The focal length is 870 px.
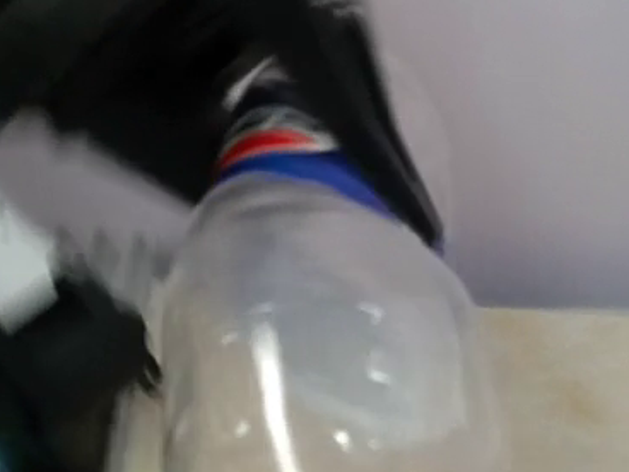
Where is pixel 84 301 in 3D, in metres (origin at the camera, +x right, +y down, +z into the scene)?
(-0.111, 0.032, 0.414)

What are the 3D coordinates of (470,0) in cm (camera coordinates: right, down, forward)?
(10.1, -15.1, 54.6)

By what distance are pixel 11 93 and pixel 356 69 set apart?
0.092m

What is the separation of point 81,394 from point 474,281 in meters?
0.392

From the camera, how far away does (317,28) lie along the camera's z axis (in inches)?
7.46

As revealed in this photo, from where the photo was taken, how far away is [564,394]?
60.7cm

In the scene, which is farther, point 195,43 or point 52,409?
point 52,409

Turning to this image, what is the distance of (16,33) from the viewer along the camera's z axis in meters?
0.129

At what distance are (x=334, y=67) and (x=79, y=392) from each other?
0.253 metres

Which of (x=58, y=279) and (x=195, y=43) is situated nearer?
(x=195, y=43)

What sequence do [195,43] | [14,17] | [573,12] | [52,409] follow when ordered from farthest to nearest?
[573,12]
[52,409]
[195,43]
[14,17]

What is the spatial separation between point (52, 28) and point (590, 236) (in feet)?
1.981

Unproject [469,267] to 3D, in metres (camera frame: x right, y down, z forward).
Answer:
(0.124, 0.025, 0.693)

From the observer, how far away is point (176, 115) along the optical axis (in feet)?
0.696

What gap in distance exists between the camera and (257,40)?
0.190 metres

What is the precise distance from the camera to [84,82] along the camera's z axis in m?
0.201

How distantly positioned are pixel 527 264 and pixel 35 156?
1.284ft

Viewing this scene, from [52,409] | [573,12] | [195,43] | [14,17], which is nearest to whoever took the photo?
[14,17]

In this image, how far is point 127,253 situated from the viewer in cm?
65.9

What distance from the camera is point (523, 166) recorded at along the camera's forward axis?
0.631m

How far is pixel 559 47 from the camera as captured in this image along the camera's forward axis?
0.568 meters

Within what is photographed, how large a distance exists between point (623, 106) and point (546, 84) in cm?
6.2
